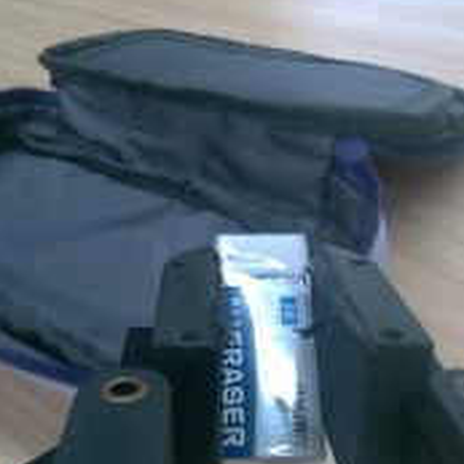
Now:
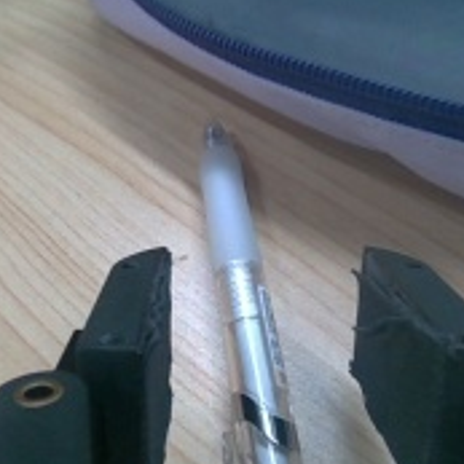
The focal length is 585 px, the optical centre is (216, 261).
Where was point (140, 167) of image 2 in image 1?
out of view
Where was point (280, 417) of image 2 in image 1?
out of view
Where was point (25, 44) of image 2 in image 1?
out of view
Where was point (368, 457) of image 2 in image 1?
out of view
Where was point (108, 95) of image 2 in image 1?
out of view
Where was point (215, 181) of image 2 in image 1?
out of view
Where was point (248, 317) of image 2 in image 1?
out of view
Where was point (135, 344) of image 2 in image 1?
on the gripper
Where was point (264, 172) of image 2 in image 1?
out of view
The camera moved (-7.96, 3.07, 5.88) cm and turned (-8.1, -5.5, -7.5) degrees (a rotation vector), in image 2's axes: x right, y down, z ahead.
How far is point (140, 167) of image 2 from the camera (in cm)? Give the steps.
Match in image 1: out of view, so can't triangulate
Depth ≈ 16.8 cm
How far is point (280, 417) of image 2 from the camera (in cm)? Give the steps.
Match in image 1: out of view, so can't triangulate
Depth ≈ 11.3 cm
